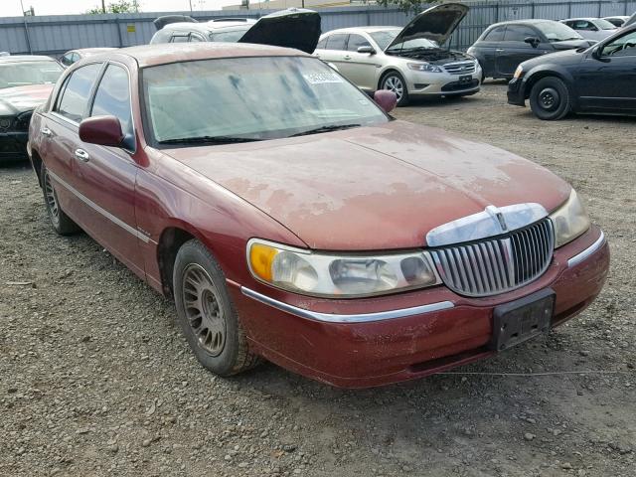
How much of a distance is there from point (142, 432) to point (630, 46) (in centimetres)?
918

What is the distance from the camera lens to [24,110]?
8.36 metres

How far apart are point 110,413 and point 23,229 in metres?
3.48

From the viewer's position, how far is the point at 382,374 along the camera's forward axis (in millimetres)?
2510

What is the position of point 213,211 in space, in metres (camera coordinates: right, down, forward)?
(-0.48, -0.12, 2.89)

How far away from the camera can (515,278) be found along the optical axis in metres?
2.68

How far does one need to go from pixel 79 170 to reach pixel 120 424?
2093 millimetres

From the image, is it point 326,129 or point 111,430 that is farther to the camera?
point 326,129

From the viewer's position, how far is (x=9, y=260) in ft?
16.5

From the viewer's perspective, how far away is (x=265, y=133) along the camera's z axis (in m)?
3.68

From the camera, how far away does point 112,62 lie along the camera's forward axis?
4.29 metres

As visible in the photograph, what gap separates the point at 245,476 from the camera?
8.34ft

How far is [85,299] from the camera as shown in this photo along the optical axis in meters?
4.26

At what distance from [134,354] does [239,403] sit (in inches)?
32.8

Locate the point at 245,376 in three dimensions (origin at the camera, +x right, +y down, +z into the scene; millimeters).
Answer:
(-366, 699, 3234)

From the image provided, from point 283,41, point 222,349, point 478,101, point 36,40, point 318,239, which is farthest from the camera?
point 36,40

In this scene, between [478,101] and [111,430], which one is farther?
[478,101]

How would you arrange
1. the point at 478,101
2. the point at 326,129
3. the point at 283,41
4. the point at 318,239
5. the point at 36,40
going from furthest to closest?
the point at 36,40, the point at 478,101, the point at 283,41, the point at 326,129, the point at 318,239

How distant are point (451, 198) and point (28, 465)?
2.11 metres

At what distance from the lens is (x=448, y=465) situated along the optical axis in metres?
2.55

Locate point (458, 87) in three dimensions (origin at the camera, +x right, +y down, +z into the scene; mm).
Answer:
(2832, -3032, 12820)

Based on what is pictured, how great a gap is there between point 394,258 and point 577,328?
166 centimetres

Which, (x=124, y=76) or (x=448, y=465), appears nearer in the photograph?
(x=448, y=465)
